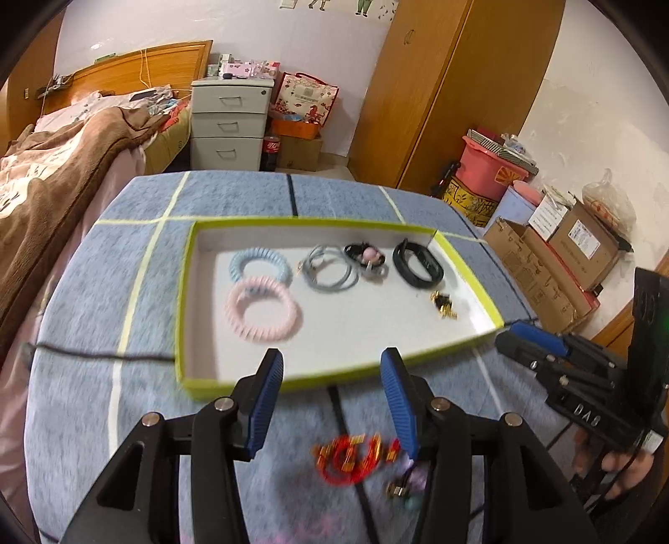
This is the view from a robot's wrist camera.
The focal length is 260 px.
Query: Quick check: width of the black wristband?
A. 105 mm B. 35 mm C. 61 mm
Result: C. 61 mm
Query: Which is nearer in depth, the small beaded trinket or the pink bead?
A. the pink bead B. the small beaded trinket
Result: B. the small beaded trinket
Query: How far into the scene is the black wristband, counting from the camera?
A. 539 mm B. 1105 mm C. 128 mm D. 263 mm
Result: D. 263 mm
